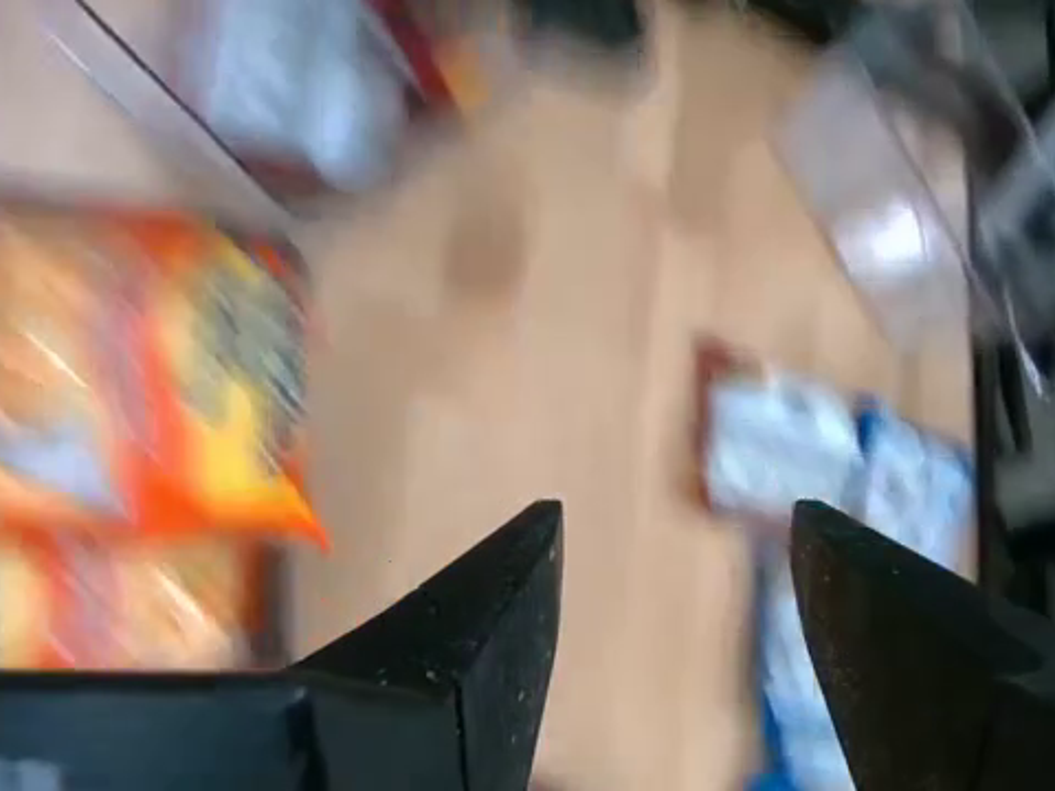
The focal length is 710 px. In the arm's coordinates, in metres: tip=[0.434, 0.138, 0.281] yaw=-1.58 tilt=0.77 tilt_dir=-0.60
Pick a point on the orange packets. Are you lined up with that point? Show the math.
Orange packets: at (97, 460)
Going straight down, the gripper lands at: (360, 574)
Error right in the image: about -0.099 m
Error up in the image: about 0.029 m
Image right, in the arm's axes = (cos(yaw), sin(yaw)) = (cos(-1.58), sin(-1.58)) = (-0.009, -1.000)
Image up, in the arm's axes = (-sin(yaw), cos(yaw)) = (1.000, -0.009)
Move = error right * image right + error up * image up = -0.099 * (-0.009, -1.000) + 0.029 * (1.000, -0.009) = (0.030, 0.099) m
Target = tip + move = (0.434, 0.138) + (0.030, 0.099) = (0.464, 0.237) m
Distance to move = sqrt(0.030^2 + 0.099^2) = 0.103 m
Lined up (within 0.02 m)? 0.103 >= 0.02, so no
